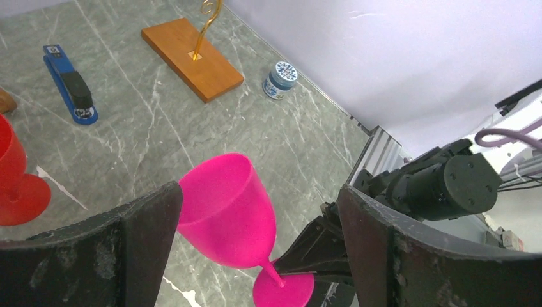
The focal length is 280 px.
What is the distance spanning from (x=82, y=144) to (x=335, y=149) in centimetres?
53.6

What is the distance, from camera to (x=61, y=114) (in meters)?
0.456

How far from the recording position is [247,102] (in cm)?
64.6

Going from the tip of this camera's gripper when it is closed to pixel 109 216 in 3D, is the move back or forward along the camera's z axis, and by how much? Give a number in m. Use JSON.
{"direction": "back", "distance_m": 0.053}

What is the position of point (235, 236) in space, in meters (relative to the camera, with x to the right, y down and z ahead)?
(-0.027, 0.064, 0.215)

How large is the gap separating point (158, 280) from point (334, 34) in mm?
745

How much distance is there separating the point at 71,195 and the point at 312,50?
0.667 metres

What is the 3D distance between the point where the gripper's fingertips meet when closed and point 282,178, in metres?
0.441

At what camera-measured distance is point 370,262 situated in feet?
0.331

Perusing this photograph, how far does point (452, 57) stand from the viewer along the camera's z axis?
615mm

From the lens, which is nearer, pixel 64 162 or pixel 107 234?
pixel 107 234

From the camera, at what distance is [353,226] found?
120mm

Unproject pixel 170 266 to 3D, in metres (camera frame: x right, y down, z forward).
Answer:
(-0.153, 0.171, 0.423)

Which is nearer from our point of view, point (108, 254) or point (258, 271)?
point (108, 254)

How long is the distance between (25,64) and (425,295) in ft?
2.097

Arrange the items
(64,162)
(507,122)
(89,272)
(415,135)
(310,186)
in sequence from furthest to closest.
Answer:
1. (415,135)
2. (310,186)
3. (64,162)
4. (507,122)
5. (89,272)

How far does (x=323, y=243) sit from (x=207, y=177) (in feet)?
0.514

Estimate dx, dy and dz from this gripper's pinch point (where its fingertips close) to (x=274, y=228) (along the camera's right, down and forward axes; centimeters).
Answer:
(1.0, 4.8, 10.0)

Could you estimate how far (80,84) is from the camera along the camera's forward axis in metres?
0.434

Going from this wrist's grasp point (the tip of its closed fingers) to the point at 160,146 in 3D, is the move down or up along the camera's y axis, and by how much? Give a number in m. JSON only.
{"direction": "up", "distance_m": 0.033}

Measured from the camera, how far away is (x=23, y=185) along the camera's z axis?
38.1cm

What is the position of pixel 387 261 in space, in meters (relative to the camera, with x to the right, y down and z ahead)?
(0.037, 0.033, 0.087)

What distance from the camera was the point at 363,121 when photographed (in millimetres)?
835

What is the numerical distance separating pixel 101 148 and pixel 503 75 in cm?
80.9

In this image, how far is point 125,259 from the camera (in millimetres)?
91

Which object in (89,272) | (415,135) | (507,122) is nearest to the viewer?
(89,272)
